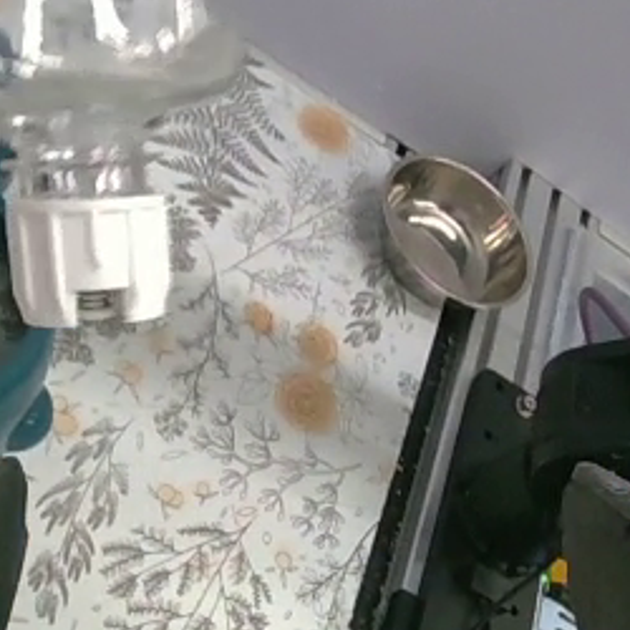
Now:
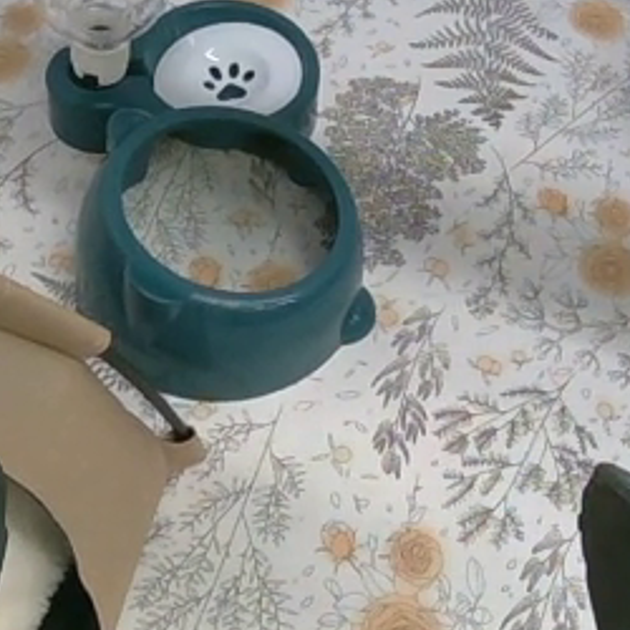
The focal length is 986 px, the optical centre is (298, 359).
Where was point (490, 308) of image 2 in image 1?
[179, 429]
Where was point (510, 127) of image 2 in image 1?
[226, 226]
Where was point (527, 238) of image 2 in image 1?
[228, 354]
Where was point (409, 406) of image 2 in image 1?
[76, 536]
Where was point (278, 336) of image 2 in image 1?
out of view
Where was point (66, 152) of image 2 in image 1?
out of view
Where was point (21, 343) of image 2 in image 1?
out of view
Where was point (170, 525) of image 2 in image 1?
out of view
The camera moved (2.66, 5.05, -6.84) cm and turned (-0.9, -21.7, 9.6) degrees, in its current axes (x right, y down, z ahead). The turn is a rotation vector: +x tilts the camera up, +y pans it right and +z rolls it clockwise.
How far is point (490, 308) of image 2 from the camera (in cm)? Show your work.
Same point in image 1: (179, 429)
Lens distortion: small
Corrected for the turn = (179, 429) rotated by (0.9, 21.7, -9.6) degrees = (570, 402)
Disparity in y = 402 - 308 = 94 px
Pixels from centre = 402 - 359 = 43 px
Depth = (focal length * move down - pixels from centre * move ahead) / disparity = (986 * 5.05 - 43 * (-6.84)) / 94 = (4979.3 - (-294.12)) / 94 = 5273.42 / 94 = 56.1 cm
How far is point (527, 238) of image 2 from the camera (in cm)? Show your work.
Same point in image 1: (228, 354)
Lens distortion: small
Corrected for the turn = (228, 354) rotated by (0.9, 21.7, -9.6) degrees = (608, 318)
Disparity in x = 608 - 527 = 81 px
Pixels from centre = 608 - 298 = 310 px
Depth = (focal length * move right - pixels from centre * move ahead) / disparity = (986 * 2.66 - 310 * (-6.84)) / 81 = (2622.76 - (-2120.4)) / 81 = 4743.16 / 81 = 58.6 cm
